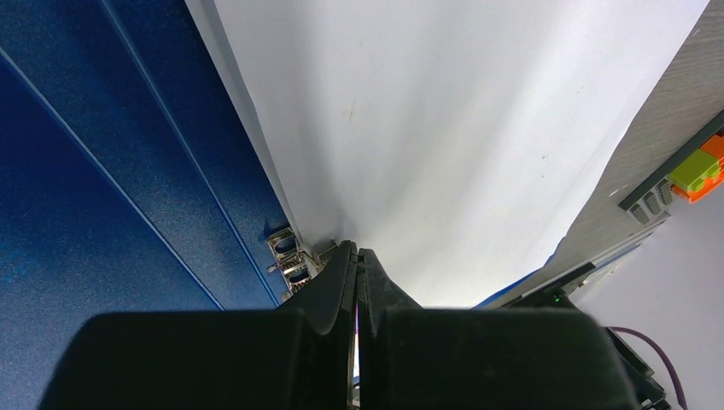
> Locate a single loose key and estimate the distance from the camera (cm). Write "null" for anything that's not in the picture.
null
